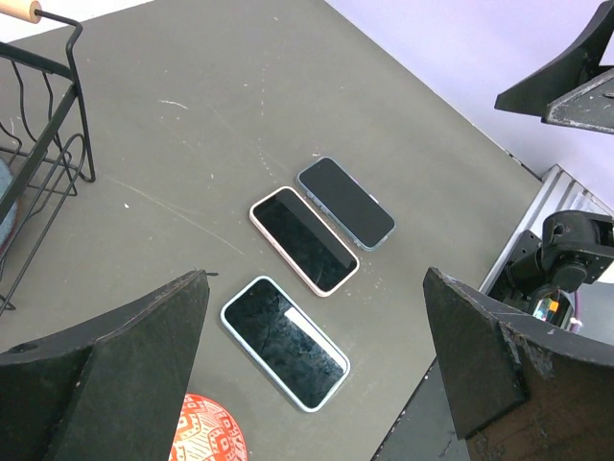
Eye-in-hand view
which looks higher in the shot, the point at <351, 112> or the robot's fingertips the point at <351, 112>
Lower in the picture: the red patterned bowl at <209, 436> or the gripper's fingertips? the red patterned bowl at <209, 436>
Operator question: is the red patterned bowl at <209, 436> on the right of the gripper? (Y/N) N
